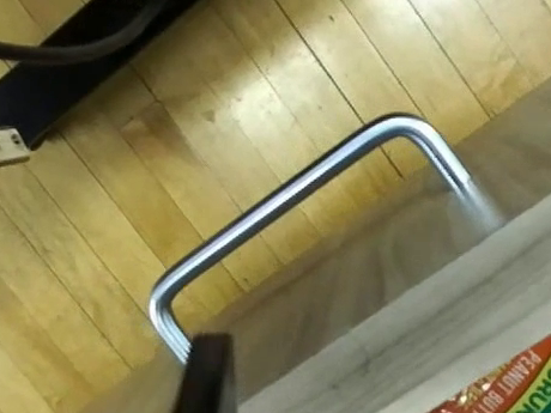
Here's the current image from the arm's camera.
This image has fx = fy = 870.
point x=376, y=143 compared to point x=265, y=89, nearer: Point x=376, y=143
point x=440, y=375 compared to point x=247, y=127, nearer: Point x=440, y=375
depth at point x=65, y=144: 1.04 m
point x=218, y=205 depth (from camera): 1.03 m
